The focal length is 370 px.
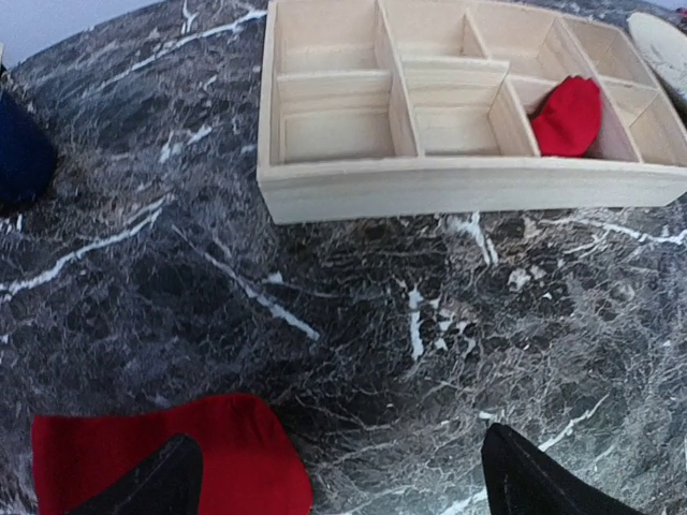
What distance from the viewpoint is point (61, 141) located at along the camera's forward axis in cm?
25.2

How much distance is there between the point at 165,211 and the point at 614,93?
337 mm

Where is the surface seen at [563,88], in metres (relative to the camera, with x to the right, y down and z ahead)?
(0.155, -0.116, 0.199)

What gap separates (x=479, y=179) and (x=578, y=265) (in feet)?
0.324

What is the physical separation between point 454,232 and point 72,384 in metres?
0.262

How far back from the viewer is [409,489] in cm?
16.8

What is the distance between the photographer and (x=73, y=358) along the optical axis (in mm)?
193

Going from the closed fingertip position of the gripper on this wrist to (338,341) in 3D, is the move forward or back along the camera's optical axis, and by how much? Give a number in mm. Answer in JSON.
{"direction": "forward", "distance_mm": 105}

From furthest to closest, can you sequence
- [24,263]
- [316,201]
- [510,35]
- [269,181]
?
[510,35]
[24,263]
[316,201]
[269,181]

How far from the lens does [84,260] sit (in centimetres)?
21.5

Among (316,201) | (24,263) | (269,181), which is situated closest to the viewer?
(269,181)

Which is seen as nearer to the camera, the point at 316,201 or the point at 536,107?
the point at 316,201

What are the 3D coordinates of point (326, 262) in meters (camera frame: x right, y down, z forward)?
(-0.004, 0.002, 0.210)

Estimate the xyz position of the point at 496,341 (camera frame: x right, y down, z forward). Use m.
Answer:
(0.092, 0.047, 0.192)

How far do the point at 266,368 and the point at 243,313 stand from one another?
34 millimetres

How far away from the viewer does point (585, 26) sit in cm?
22.0

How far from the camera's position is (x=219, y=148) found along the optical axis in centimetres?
23.8

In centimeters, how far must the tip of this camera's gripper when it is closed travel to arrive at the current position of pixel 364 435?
9.8

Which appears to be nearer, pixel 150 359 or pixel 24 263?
pixel 150 359

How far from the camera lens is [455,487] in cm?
16.7

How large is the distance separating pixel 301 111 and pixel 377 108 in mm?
51

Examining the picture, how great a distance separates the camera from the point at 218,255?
8.39 inches

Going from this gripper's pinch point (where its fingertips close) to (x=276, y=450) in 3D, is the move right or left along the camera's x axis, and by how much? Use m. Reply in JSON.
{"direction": "left", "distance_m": 0.031}

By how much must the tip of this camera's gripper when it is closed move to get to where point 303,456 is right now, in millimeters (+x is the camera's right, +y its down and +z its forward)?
(-19, 52, 85)

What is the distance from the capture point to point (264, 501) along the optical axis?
0.159m

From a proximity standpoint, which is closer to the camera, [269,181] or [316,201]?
[269,181]

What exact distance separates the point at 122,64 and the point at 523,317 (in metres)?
0.391
